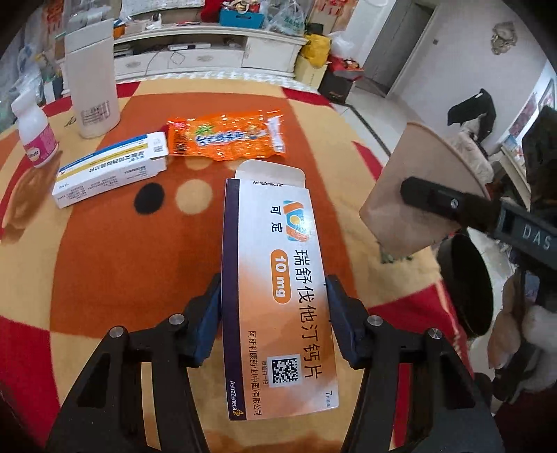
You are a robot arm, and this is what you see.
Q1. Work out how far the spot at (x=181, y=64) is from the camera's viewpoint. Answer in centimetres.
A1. 107.3

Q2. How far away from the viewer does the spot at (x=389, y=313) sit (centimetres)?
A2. 16.0

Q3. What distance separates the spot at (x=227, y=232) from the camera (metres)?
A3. 0.109

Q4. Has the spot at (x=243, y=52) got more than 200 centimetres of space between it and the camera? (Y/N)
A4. N

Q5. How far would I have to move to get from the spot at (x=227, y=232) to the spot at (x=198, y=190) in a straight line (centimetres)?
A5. 8.5

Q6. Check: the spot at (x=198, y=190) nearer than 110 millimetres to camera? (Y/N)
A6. N

